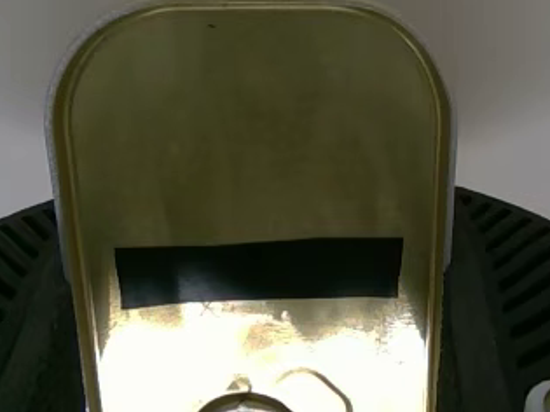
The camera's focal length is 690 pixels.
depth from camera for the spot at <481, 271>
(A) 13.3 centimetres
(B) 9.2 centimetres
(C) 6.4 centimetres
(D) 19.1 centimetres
(B) 9.2 centimetres
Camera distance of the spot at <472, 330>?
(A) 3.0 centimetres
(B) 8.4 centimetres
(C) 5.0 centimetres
(B) 8.4 centimetres
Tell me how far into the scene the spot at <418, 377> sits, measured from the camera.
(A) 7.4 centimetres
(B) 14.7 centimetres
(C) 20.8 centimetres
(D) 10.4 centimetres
(D) 10.4 centimetres
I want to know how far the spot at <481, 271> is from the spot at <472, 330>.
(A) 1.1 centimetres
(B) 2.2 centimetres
(A) 1.1 centimetres
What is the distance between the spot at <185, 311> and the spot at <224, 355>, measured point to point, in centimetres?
0.9 centimetres
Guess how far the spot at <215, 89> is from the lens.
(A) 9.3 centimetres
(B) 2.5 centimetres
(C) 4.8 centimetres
(A) 9.3 centimetres
